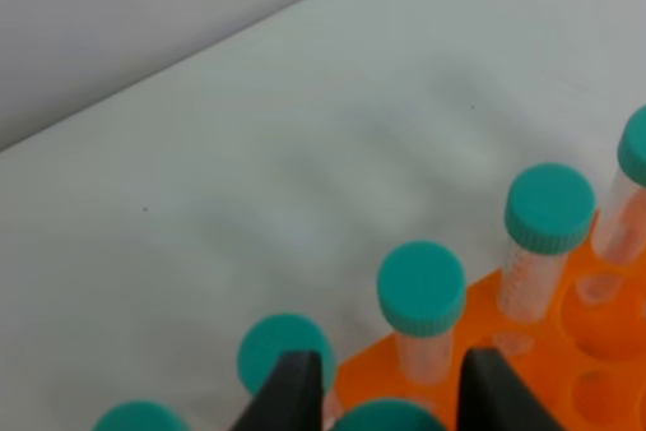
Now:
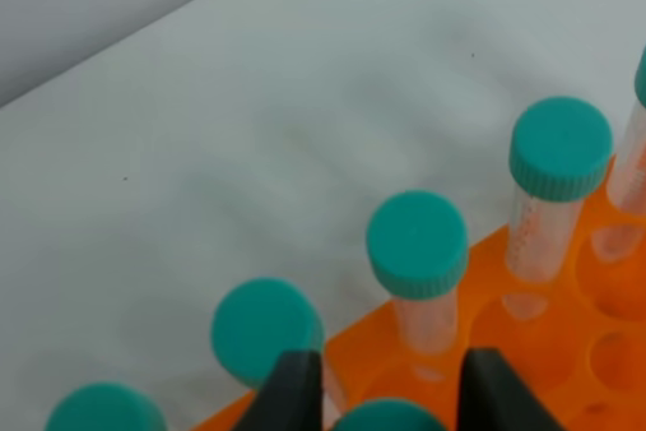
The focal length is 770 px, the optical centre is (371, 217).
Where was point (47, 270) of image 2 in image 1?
[66, 295]
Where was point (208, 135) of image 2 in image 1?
[222, 173]
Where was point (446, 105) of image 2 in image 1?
[446, 154]
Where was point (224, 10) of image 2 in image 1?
[242, 57]
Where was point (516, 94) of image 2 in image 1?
[511, 148]
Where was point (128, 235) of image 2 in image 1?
[143, 264]
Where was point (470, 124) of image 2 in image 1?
[468, 173]
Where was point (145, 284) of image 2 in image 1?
[158, 312]
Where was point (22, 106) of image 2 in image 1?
[48, 139]
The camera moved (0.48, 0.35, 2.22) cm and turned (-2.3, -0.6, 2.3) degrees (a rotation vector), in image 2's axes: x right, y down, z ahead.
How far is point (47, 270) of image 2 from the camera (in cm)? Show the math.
In image 1: (66, 295)
Lens distortion: small
Corrected for the turn = (66, 295) rotated by (2.3, 0.6, -2.3) degrees = (79, 276)
Disparity in x = 79 − 47 = 32 px
Pixels from centre = 79 − 371 = -292 px
Depth = (focal length × move right − pixels from centre × move ahead) ÷ disparity = (770 × 0.48 − (-292) × 2.22) ÷ 32 = (369.6 − (-648.24)) ÷ 32 = 1017.84 ÷ 32 = 31.8 cm
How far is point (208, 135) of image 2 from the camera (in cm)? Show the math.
In image 1: (222, 173)
Lens distortion: small
Corrected for the turn = (222, 173) rotated by (2.3, 0.6, -2.3) degrees = (228, 148)
Disparity in x = 228 − 208 = 20 px
Pixels from centre = 228 − 371 = -143 px
Depth = (focal length × move right − pixels from centre × move ahead) ÷ disparity = (770 × 0.48 − (-143) × 2.22) ÷ 20 = (369.6 − (-317.46)) ÷ 20 = 687.06 ÷ 20 = 34.4 cm
